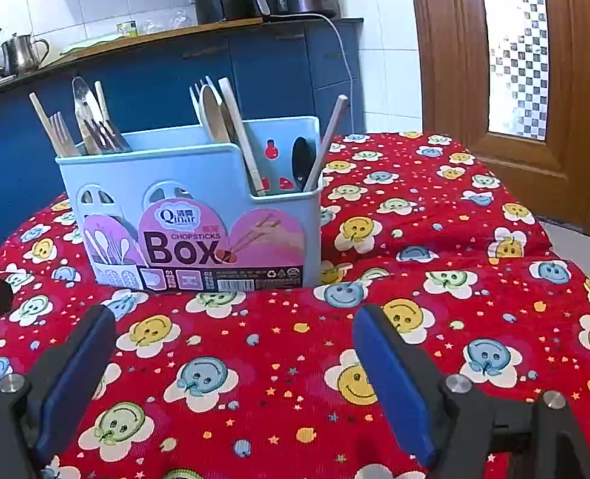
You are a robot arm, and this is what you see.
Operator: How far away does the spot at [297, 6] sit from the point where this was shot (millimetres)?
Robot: Approximately 1292 millimetres.
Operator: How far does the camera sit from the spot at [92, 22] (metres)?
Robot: It's 1.011 metres away.
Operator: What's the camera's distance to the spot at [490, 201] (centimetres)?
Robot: Approximately 32.5 centimetres.
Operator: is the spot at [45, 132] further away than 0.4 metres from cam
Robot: yes
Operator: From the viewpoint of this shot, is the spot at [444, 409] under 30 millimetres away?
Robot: no
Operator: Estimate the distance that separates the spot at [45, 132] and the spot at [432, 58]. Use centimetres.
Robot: 138.1 centimetres or so.
